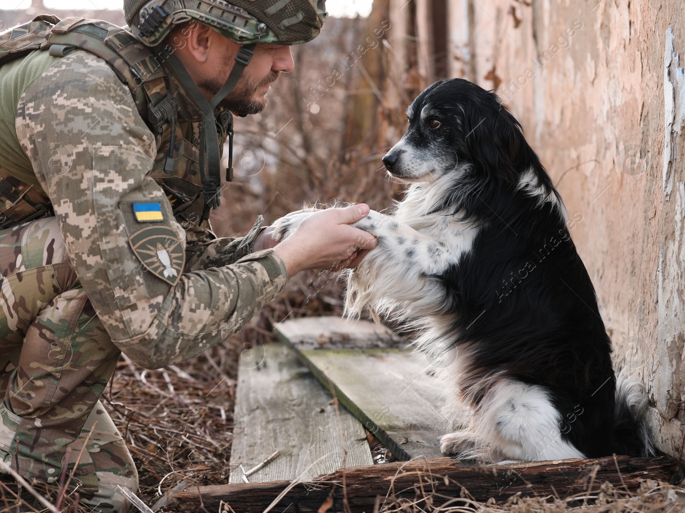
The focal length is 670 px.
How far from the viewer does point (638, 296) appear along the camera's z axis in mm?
2884

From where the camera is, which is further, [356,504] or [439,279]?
[439,279]

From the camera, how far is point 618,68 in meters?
3.26

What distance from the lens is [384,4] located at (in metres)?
8.58

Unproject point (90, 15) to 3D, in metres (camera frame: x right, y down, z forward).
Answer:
(-3.89, -3.73, 10.41)

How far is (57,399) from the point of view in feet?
7.43

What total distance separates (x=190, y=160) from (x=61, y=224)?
2.60ft

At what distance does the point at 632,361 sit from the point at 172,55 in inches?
89.8

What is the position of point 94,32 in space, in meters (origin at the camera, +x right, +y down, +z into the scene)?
(-0.85, -0.77, 2.30)

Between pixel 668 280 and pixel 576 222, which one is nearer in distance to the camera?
pixel 668 280

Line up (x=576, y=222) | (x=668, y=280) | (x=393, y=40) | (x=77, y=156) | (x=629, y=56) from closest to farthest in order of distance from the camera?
(x=77, y=156) → (x=668, y=280) → (x=629, y=56) → (x=576, y=222) → (x=393, y=40)

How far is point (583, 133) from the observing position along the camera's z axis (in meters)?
3.96

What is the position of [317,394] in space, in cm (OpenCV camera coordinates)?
(-15, 81, 393)

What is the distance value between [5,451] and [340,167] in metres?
4.59

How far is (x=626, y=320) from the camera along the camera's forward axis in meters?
3.15

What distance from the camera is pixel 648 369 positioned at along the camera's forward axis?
2657mm

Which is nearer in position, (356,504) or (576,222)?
(356,504)

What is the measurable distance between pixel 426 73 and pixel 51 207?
5.25 meters

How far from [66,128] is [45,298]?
0.63 metres

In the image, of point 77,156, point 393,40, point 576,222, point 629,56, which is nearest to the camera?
point 77,156

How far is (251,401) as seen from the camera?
3836 mm

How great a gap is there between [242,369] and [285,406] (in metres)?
0.82

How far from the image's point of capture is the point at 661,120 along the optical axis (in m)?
2.53
